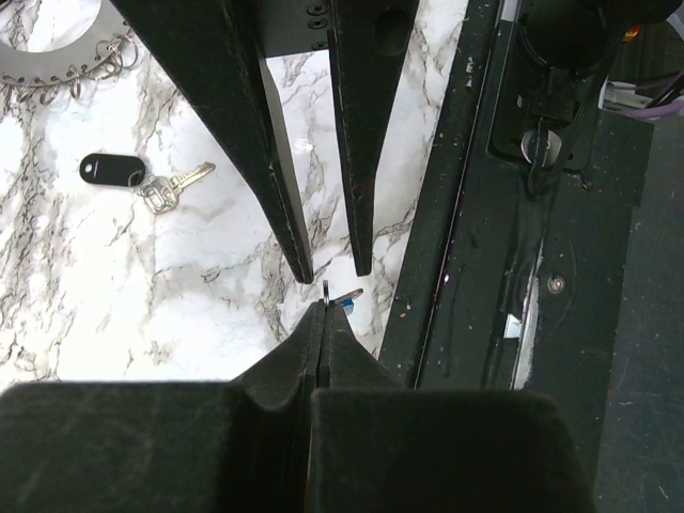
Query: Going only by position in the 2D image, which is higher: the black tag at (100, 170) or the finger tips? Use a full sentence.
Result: The black tag at (100, 170) is higher in the 2D image.
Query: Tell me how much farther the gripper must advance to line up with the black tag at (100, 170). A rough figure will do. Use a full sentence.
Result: Ignoring sideways offset, the black tag at (100, 170) is ahead of the fingertips along the gripper's pointing direction by 15 centimeters.
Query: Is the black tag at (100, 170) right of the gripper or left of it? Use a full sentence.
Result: With the gripper as reference, the black tag at (100, 170) sits to the left.
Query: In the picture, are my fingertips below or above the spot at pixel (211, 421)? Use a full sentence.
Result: The fingertips appear above the spot at pixel (211, 421) in the picture.
